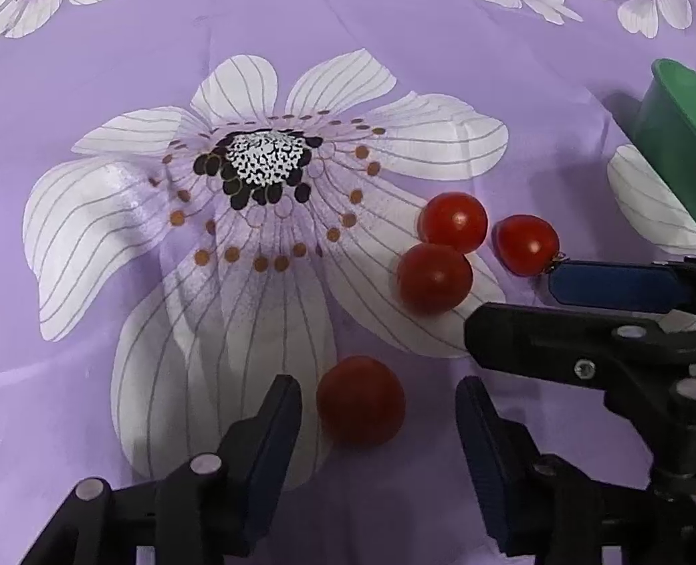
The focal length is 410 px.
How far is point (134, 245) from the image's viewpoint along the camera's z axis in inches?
5.18

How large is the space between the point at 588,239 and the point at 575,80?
0.169m

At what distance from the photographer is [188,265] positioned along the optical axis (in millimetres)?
145

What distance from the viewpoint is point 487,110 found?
0.211m

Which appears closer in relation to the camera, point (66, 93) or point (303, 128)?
point (303, 128)

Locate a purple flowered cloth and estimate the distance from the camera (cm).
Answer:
(184, 14), 27.1 cm

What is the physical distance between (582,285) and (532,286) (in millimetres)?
40

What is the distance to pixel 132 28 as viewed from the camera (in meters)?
0.257

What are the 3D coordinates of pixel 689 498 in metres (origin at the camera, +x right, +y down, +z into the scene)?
(0.064, 0.042, 0.049)

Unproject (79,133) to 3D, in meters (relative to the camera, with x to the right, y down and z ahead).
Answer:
(-0.157, -0.085, 0.188)

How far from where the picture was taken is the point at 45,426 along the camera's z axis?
115 mm

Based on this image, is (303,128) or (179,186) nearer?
(179,186)

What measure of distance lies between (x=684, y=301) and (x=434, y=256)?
9.9 cm

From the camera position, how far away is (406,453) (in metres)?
0.133

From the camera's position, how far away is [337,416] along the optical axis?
11.9cm

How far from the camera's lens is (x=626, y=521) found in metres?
0.051

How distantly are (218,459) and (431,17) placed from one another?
0.373 m

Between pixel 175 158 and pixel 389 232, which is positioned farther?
pixel 389 232
